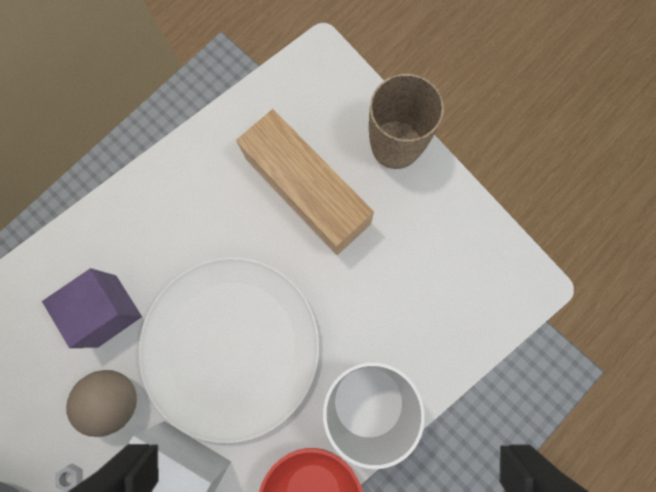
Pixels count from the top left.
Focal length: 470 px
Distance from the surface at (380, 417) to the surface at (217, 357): 163 millimeters
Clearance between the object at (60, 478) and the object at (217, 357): 89 millimeters
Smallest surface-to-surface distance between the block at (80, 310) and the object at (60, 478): 106 millimeters
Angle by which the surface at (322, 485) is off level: 0 degrees
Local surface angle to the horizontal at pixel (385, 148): 88 degrees
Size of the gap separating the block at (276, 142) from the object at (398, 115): 46 millimeters
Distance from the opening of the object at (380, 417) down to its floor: 74 millimeters
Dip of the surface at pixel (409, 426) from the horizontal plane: 85 degrees
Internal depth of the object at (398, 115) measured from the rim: 78 millimeters
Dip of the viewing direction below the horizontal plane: 79 degrees
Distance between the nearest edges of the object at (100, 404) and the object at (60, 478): 42 millimeters
